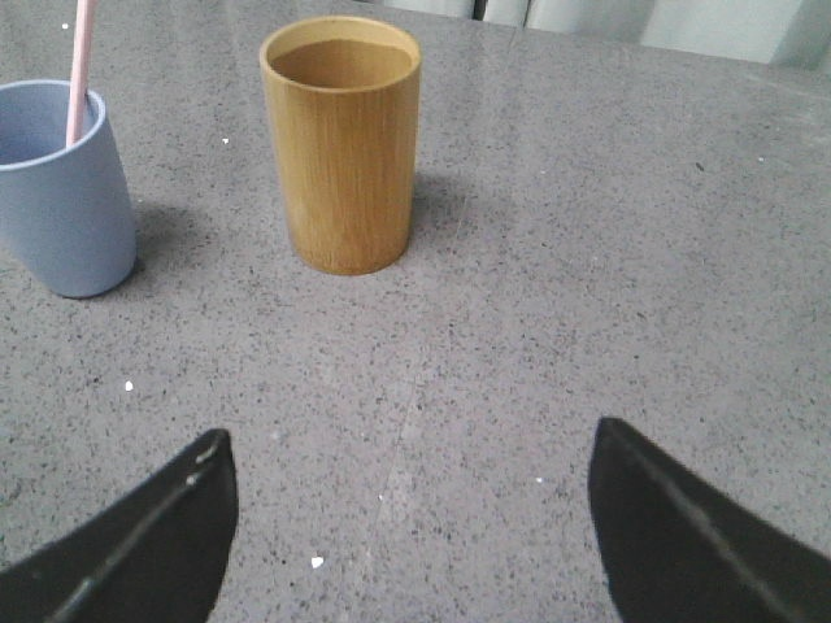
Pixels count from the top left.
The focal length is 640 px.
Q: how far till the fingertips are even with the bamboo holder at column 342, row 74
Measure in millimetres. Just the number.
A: 291
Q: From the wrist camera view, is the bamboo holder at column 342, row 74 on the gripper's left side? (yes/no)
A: yes
